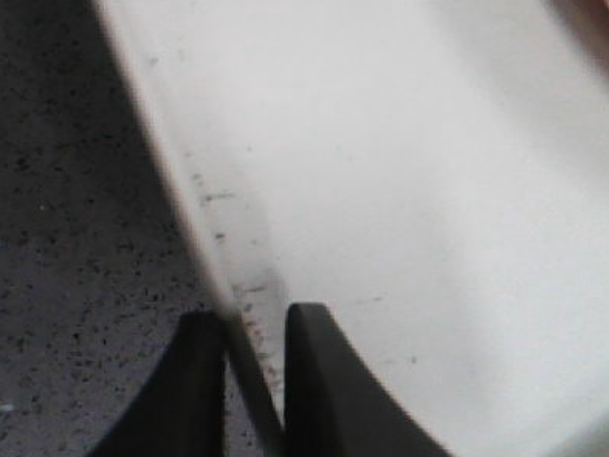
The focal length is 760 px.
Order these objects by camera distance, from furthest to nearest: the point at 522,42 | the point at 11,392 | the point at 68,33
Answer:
the point at 68,33, the point at 11,392, the point at 522,42

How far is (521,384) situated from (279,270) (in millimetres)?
55

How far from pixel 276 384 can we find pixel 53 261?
119mm

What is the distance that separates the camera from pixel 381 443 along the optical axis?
0.08m

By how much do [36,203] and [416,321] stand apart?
136 millimetres

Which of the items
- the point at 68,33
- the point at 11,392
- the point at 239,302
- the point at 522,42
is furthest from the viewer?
the point at 68,33

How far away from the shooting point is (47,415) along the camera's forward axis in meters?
0.22

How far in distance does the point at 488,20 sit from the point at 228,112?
0.06m

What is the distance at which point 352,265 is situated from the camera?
0.14 meters

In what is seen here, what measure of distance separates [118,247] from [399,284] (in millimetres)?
119

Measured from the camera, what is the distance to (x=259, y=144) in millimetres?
135

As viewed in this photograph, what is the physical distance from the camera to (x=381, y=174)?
144 millimetres

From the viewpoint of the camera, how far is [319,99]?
13.9 centimetres

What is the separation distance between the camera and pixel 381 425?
0.09 m

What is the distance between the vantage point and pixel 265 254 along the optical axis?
0.448 ft

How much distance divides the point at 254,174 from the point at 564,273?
6.8 centimetres

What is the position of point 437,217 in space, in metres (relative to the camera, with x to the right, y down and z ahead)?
(0.025, -0.002, 0.149)

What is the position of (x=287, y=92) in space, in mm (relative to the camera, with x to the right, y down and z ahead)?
(-3, -25, 137)

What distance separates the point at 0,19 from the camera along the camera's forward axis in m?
0.24

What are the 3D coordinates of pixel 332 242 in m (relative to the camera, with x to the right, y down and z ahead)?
(0.005, 0.002, 0.140)

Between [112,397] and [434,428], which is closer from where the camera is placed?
[434,428]

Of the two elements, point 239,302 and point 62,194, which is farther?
point 62,194
